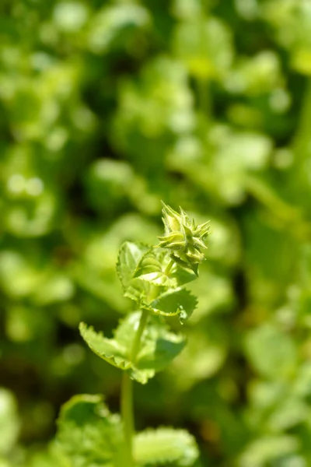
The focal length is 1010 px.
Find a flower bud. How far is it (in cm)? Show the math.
Position in the image: (183, 238)
Endpoints: (163, 203), (197, 274)
Apparent span = √((197 - 163)² + (274 - 203)²) = 79 px
Real span ≈ 2.1 cm
Depth = focal length × real span / apparent span = 1010 × 2.1 / 79 = 26.8 cm
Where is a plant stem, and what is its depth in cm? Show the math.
Position in the image: (130, 392)
Endpoints: (127, 465), (142, 310)
Apparent span = √((142 - 127)² + (465 - 310)²) = 156 px
Real span ≈ 4.9 cm
Depth = focal length × real span / apparent span = 1010 × 4.9 / 156 = 31.7 cm
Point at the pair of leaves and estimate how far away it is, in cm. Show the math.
Position in the image: (124, 343)
Endpoints: (85, 342), (181, 349)
Apparent span = √((181 - 85)² + (349 - 342)²) = 96 px
Real span ≈ 2.9 cm
Depth = focal length × real span / apparent span = 1010 × 2.9 / 96 = 30.5 cm
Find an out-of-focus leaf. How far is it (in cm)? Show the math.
Position in the image: (165, 447)
Endpoints: (134, 446), (197, 449)
Apparent span = √((197 - 134)² + (449 - 446)²) = 63 px
Real span ≈ 2.1 cm
Depth = focal length × real span / apparent span = 1010 × 2.1 / 63 = 33.7 cm
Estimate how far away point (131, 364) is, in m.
0.301
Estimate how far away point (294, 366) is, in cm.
44.0
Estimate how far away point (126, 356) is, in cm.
30.5
